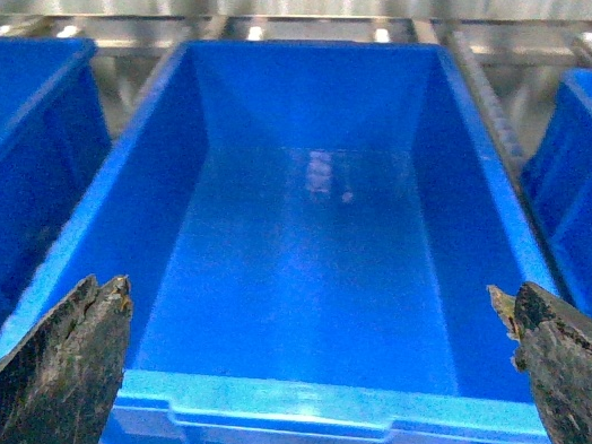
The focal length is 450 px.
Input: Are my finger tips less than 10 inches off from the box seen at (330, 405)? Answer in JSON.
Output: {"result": true}
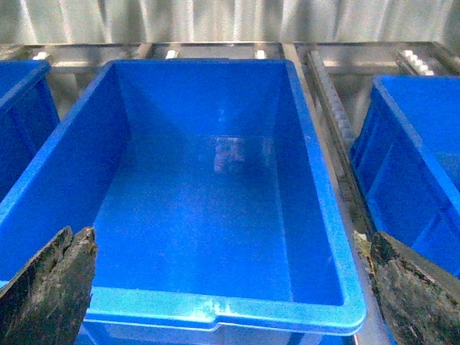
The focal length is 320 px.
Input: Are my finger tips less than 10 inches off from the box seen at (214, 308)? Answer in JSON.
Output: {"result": true}
